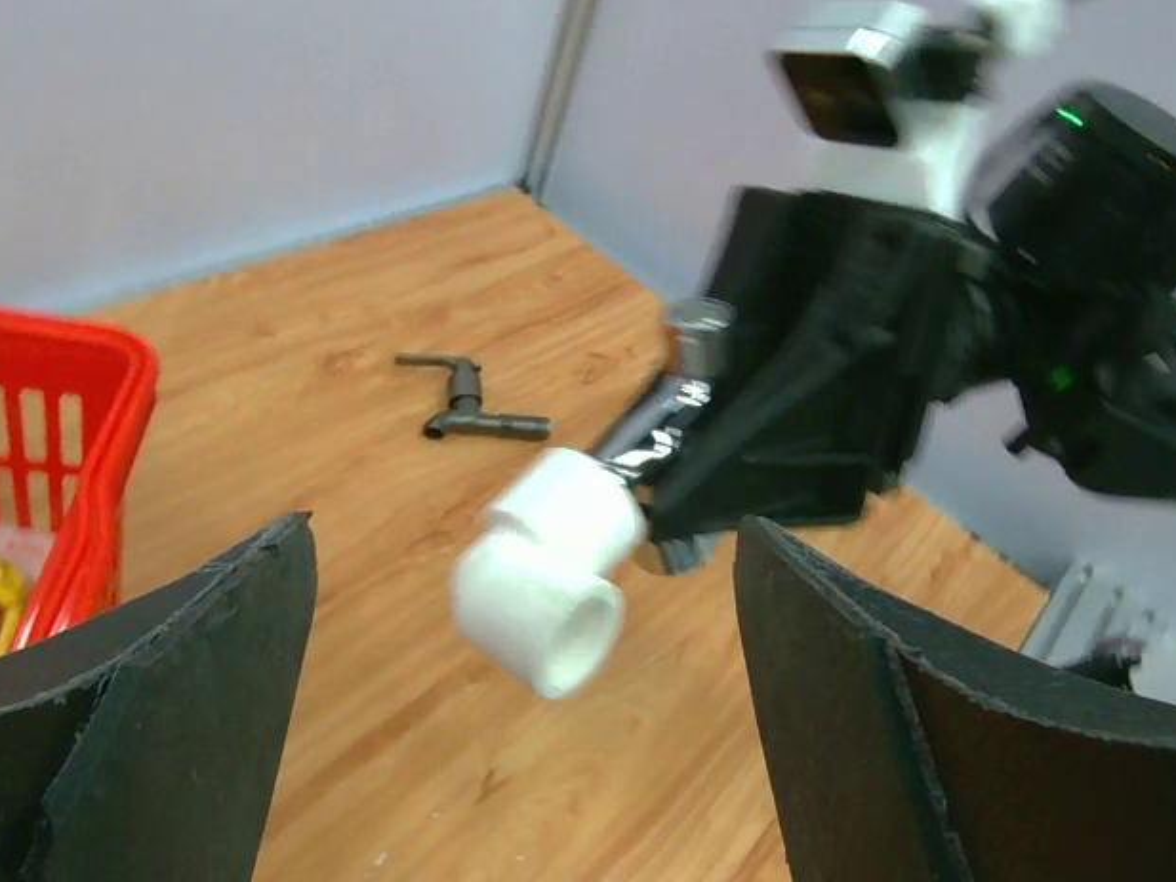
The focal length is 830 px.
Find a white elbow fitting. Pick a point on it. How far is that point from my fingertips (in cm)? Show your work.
Where the fingertips would meet: at (523, 529), depth ≈ 14.9 cm
White elbow fitting: at (536, 601), depth ≈ 20.3 cm
Ahead = object depth - fingertip depth = 20.3 - 14.9 = 5.4 cm
Right of the fingertips ≈ 0.3 cm
Down from the fingertips ≈ 2.4 cm
Straight-line distance = √(ahead² + right² + down²) = √(5.4² + 0.3² + 2.4²) = 5.9 cm
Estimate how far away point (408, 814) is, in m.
0.469
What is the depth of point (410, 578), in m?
0.579
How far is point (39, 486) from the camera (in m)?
0.391
